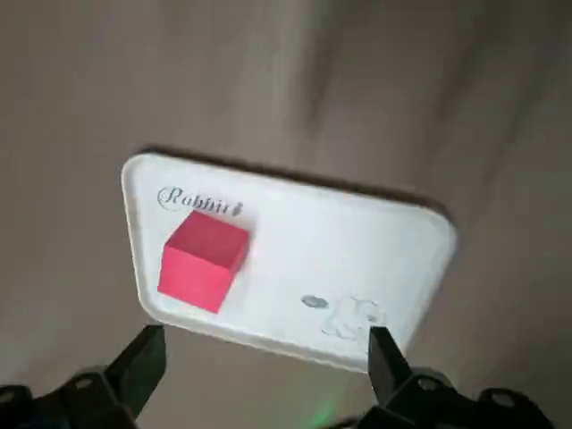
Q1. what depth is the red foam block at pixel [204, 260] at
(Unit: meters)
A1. I'd say 0.291 m.

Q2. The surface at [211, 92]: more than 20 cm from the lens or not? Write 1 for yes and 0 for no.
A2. 1

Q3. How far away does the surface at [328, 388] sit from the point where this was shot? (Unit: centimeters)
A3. The depth is 43.8 cm.

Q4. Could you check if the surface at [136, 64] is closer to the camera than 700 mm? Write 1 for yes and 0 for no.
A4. 1

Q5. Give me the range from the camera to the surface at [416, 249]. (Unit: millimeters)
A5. I'd estimate 310 mm.

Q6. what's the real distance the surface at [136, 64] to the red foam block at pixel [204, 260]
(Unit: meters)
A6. That's roughly 0.168 m.

